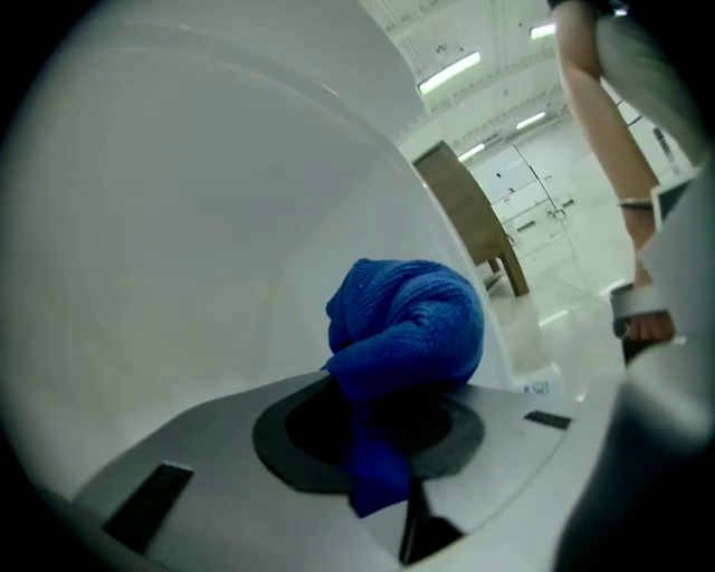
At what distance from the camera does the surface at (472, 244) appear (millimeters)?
635 millimeters
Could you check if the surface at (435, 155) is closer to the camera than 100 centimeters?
Yep
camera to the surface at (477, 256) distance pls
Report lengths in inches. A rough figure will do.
25 inches
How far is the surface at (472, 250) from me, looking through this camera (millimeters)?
641 millimeters
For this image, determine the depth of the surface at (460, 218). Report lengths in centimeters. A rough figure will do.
63 centimeters
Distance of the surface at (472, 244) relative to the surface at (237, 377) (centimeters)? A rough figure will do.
82 centimeters
